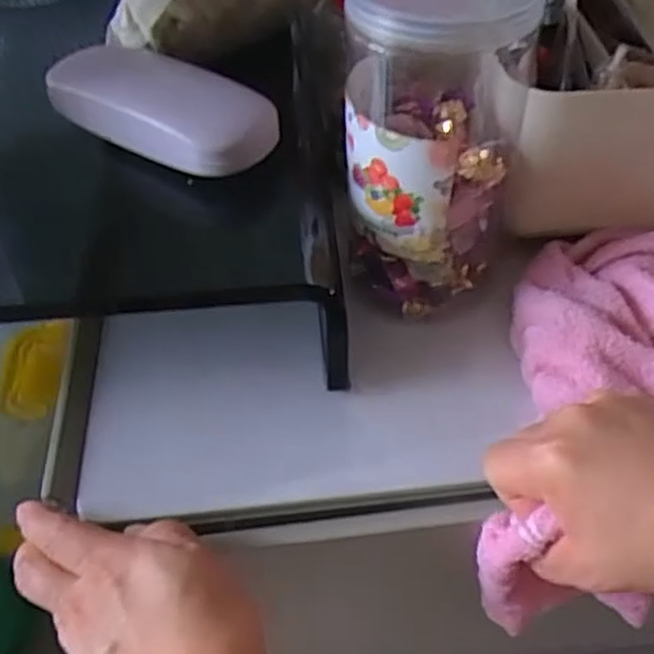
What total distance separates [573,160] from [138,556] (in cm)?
32.2

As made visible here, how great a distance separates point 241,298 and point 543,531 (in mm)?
178

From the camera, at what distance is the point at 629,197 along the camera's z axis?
1.516ft

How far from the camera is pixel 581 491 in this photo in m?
0.323

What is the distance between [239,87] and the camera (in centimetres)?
42.5

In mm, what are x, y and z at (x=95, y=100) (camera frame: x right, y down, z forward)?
(-134, -131, 429)

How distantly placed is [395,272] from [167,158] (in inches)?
5.86

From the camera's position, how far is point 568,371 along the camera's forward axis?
39.8 cm

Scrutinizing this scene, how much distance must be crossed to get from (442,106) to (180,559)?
27.8 centimetres

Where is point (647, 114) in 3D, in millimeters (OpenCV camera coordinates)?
(180, -119, 415)

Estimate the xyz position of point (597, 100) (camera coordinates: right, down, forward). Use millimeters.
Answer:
(149, -125, 407)

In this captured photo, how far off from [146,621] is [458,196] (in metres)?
0.260

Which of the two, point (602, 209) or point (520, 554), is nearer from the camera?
point (520, 554)

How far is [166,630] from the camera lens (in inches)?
11.90

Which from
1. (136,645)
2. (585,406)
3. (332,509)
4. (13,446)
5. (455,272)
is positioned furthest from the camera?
(13,446)

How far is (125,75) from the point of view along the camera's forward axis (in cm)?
43.8

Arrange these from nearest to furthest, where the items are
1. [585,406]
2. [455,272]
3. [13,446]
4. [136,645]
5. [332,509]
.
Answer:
[136,645] < [585,406] < [332,509] < [455,272] < [13,446]

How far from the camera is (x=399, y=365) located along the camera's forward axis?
0.449m

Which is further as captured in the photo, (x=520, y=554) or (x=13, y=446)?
(x=13, y=446)

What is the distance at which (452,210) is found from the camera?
1.342 feet

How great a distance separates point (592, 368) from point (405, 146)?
0.152 m

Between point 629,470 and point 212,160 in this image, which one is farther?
point 212,160

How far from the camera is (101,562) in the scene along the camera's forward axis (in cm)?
33.3
